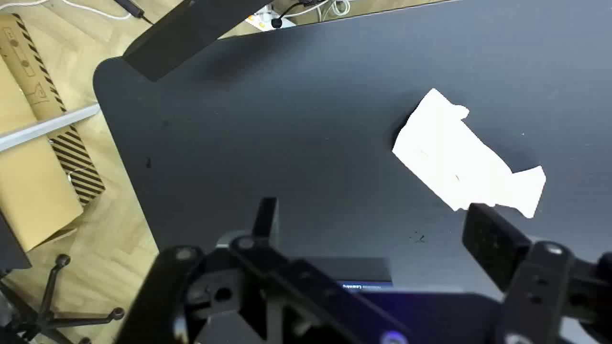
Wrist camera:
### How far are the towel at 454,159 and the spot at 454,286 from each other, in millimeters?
280

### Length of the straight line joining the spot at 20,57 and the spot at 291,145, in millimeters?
1385

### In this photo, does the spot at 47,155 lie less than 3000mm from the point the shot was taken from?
yes

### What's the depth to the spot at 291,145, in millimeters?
613

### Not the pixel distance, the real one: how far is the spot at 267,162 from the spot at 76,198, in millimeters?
1193

